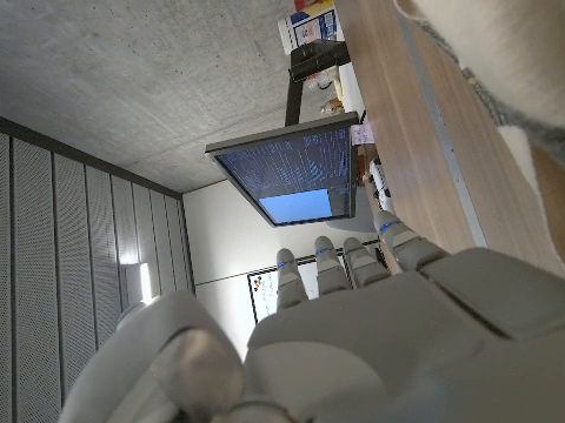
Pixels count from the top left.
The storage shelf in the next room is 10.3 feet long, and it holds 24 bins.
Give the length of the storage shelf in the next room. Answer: 10.3 feet
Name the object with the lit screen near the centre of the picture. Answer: a computer monitor
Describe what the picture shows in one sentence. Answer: A grey robotic hand reaches out beside a wooden desk with a monitor on it, in a room with concrete and slatted grey surfaces, seen from a sideways-tilted view.
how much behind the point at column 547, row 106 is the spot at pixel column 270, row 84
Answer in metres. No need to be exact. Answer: 1.4
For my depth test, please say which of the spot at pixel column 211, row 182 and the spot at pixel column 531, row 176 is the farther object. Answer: spot at pixel column 211, row 182
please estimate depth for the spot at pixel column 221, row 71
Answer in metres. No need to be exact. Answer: 1.3
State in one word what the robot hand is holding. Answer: nothing
